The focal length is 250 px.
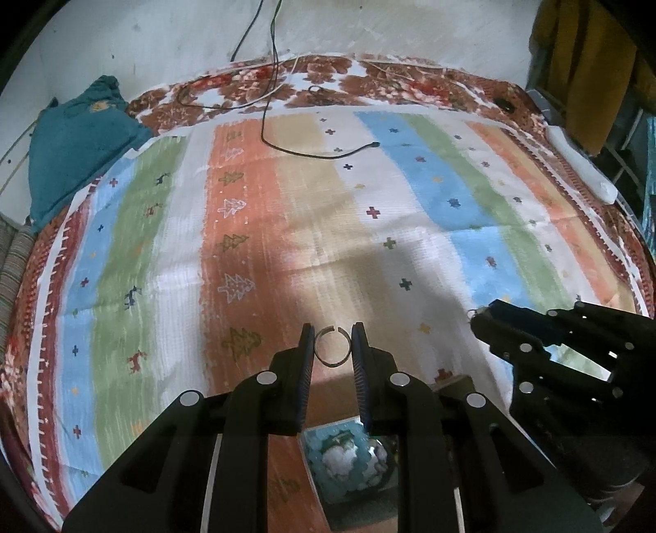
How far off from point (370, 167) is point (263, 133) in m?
0.223

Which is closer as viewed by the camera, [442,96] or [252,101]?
[252,101]

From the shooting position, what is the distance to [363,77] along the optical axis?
602 mm

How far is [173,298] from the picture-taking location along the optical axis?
0.248 m

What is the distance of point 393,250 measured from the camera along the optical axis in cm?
30.3

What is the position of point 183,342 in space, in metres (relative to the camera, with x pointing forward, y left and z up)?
(0.224, 0.156, -0.075)

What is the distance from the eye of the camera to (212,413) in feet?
0.213

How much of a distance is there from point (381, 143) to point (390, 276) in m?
0.292

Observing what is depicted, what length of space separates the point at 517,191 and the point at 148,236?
2.231ft

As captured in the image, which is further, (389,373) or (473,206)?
(473,206)

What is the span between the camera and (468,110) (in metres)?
0.620

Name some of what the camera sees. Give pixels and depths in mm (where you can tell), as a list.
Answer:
- teal garment (78, 144)
- thin open metal ring (332, 347)
- striped cloth (287, 213): 328 mm
- black cable (327, 158)

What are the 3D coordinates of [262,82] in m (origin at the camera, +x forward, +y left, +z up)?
(0.560, 0.202, 0.544)

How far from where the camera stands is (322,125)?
0.455 meters

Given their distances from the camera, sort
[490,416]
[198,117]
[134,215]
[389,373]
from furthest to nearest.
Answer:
[198,117]
[134,215]
[389,373]
[490,416]

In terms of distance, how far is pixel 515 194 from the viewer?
403mm

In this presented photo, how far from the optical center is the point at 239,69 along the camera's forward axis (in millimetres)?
580

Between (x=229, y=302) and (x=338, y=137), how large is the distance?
36.2cm
